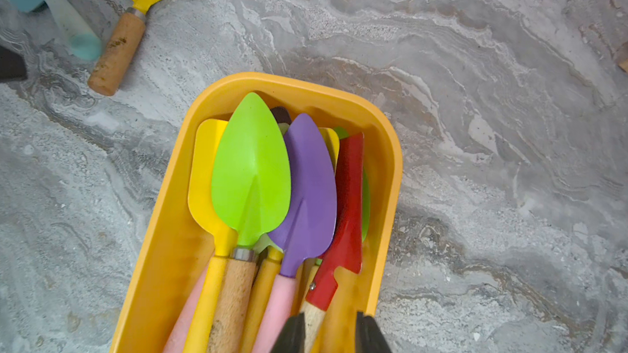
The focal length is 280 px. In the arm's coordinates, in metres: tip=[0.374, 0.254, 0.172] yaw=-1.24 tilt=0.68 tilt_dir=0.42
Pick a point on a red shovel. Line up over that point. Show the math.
Red shovel: at (345, 256)
Going straight down, the gripper lands at: (347, 274)
Offset right in the image ≈ -0.001 m
Offset up in the image ≈ 0.016 m
Image right, in the arm's axes = (cos(yaw), sin(yaw)) = (cos(-1.24), sin(-1.24)) = (0.325, -0.946)
Image up, in the arm's axes = (-sin(yaw), cos(yaw)) = (0.946, 0.325)
Move = offset right * image right + offset up * image up = -0.001 * (0.325, -0.946) + 0.016 * (0.946, 0.325) = (0.015, 0.006) m
New position = tip + move = (0.374, 0.254) + (0.015, 0.006) = (0.389, 0.260) m
Length of the move = sqrt(0.015^2 + 0.006^2) = 0.016 m
Already lined up (within 0.02 m)? 0.016 < 0.02, so yes
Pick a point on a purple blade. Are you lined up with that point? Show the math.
Purple blade: at (302, 237)
Going straight down, the gripper lands at: (347, 274)
Offset right in the image ≈ -0.032 m
Offset up in the image ≈ 0.029 m
Image right, in the arm's axes = (cos(yaw), sin(yaw)) = (cos(-1.24), sin(-1.24)) = (0.325, -0.946)
Image up, in the arm's axes = (-sin(yaw), cos(yaw)) = (0.946, 0.325)
Move = offset right * image right + offset up * image up = -0.032 * (0.325, -0.946) + 0.029 * (0.946, 0.325) = (0.017, 0.040) m
New position = tip + move = (0.374, 0.254) + (0.017, 0.040) = (0.391, 0.294) m
Length of the move = sqrt(0.017^2 + 0.040^2) = 0.043 m
Lined up (within 0.02 m)? 0.043 >= 0.02, so no
